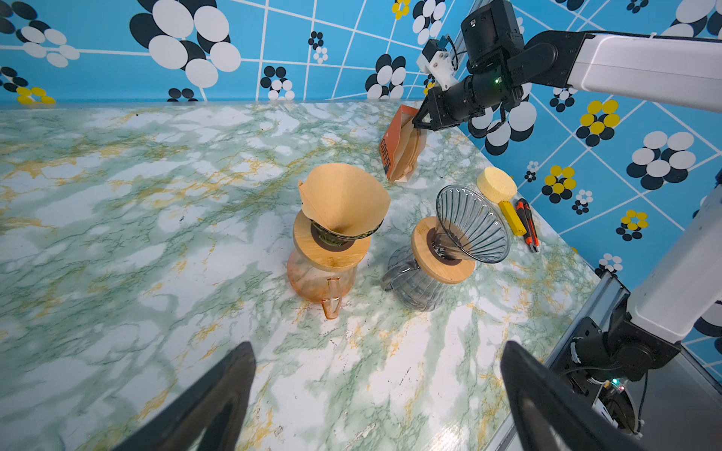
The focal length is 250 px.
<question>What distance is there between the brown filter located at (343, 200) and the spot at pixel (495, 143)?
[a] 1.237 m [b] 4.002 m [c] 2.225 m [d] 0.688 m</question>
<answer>[d]</answer>
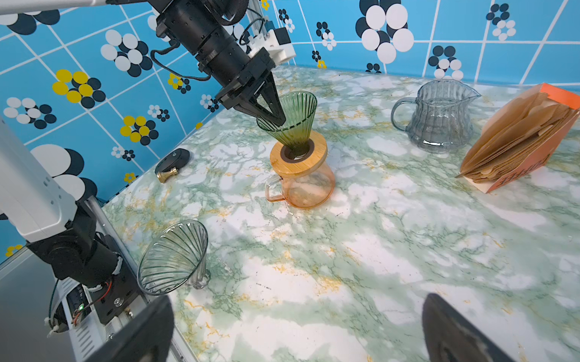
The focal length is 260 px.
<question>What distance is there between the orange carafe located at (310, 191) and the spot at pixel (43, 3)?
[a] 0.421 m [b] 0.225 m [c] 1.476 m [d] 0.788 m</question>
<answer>[a]</answer>
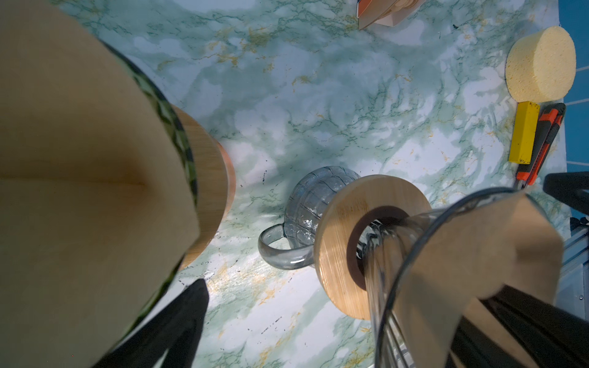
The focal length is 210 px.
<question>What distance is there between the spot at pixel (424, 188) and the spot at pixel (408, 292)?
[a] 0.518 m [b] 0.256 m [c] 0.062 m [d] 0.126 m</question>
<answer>[b]</answer>
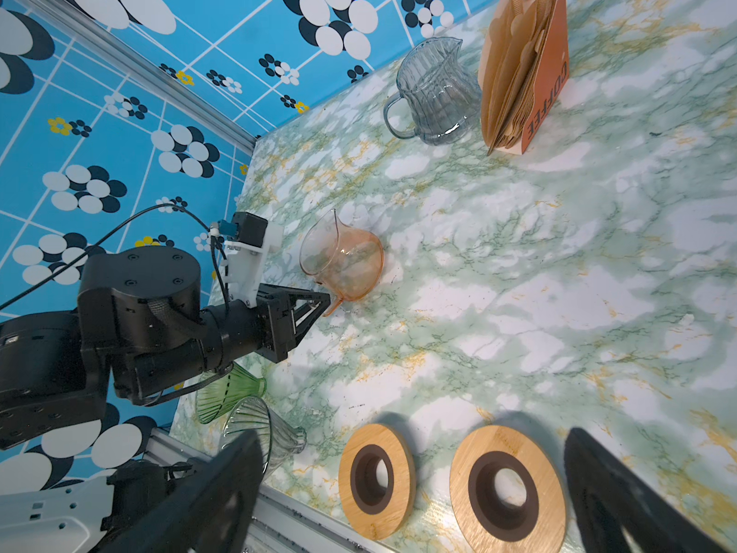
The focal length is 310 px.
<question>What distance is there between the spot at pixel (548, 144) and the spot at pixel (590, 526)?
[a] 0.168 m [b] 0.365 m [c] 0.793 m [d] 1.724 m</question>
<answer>[b]</answer>
